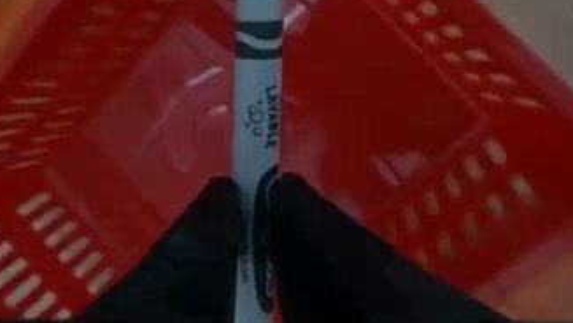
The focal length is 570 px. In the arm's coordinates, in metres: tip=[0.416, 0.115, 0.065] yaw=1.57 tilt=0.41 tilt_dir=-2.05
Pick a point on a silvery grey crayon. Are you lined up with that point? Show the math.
Silvery grey crayon: at (254, 79)
Where the gripper would land: (320, 124)
Error right in the image ≈ 0.001 m
Error up in the image ≈ 0.024 m
Image right, in the arm's axes = (cos(yaw), sin(yaw)) = (cos(1.57), sin(1.57)) = (0.001, 1.000)
Image up, in the arm's axes = (-sin(yaw), cos(yaw)) = (-1.000, 0.001)
Move = error right × image right + error up × image up = 0.001 × (0.001, 1.000) + 0.024 × (-1.000, 0.001) = (-0.024, 0.001) m
Target = tip + move = (0.416, 0.115) + (-0.024, 0.001) = (0.392, 0.116) m
Distance to move = √((-0.024)² + 0.001²) = 0.024 m
Lined up (within 0.02 m)? 0.024 ≥ 0.02, so no
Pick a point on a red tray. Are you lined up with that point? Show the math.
Red tray: at (461, 113)
Where the gripper would land: (320, 124)
Error right in the image ≈ 0.037 m
Error up in the image ≈ 0.007 m
Image right, in the arm's axes = (cos(yaw), sin(yaw)) = (cos(1.57), sin(1.57)) = (0.001, 1.000)
Image up, in the arm's axes = (-sin(yaw), cos(yaw)) = (-1.000, 0.001)
Move = error right × image right + error up × image up = 0.037 × (0.001, 1.000) + 0.007 × (-1.000, 0.001) = (-0.007, 0.037) m
Target = tip + move = (0.416, 0.115) + (-0.007, 0.037) = (0.409, 0.152) m
Distance to move = √((-0.007)² + 0.037²) = 0.038 m
Lined up (within 0.02 m)? 0.038 ≥ 0.02, so no
